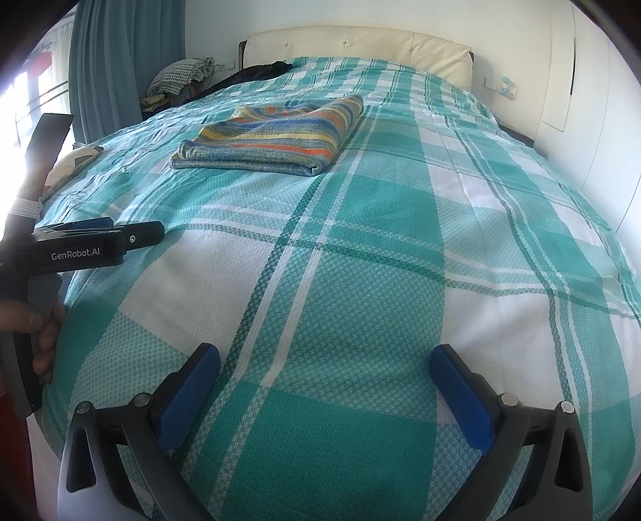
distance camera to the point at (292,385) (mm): 86
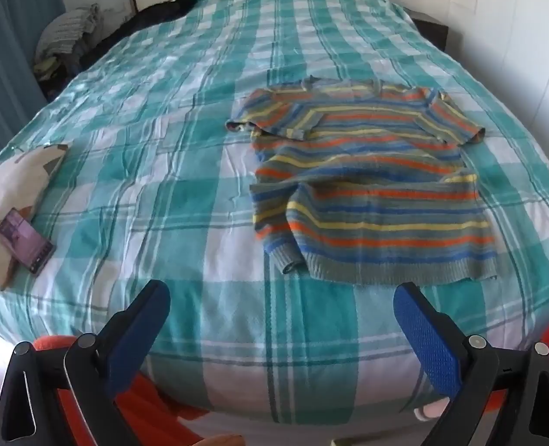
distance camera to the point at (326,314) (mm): 276
